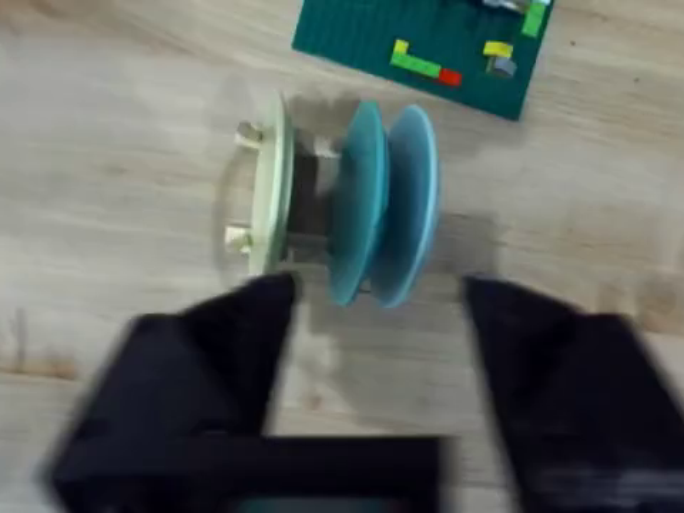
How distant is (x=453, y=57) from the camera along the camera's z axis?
34.2 cm

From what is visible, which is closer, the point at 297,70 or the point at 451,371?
the point at 297,70

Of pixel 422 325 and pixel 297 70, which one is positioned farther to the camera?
pixel 422 325

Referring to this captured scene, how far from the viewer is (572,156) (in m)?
0.36

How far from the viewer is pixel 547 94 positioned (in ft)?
1.16

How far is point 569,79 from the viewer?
1.152 ft

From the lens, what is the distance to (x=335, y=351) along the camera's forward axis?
0.37m

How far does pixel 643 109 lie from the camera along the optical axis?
35.6cm

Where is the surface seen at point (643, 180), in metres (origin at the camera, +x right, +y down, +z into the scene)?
(0.218, -0.055, 0.362)

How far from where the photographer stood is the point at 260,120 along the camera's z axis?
34.7cm

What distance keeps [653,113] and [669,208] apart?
0.07 metres

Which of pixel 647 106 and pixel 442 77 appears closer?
pixel 442 77

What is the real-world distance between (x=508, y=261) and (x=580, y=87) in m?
0.13

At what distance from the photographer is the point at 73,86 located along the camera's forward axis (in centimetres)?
34.1

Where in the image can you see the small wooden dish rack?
(261, 185)

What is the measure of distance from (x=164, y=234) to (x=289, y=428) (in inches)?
6.30

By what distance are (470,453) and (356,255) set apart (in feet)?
0.69

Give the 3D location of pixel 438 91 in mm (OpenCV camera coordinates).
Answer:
(65, -111, 347)

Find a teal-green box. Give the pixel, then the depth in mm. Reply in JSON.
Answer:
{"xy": [412, 52], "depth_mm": 340}
